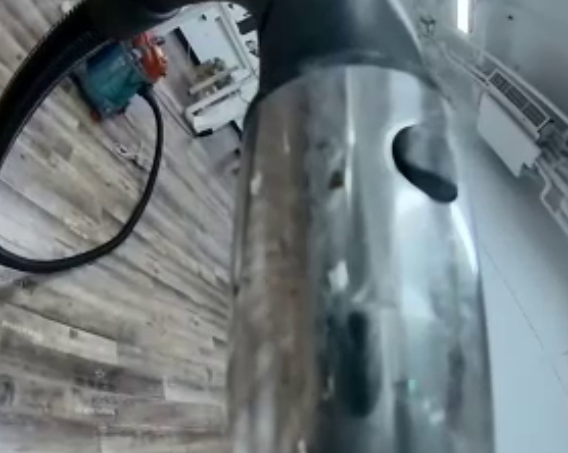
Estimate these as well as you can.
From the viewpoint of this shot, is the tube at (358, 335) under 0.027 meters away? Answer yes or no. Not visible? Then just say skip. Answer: no
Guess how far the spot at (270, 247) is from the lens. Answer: 0.07 meters
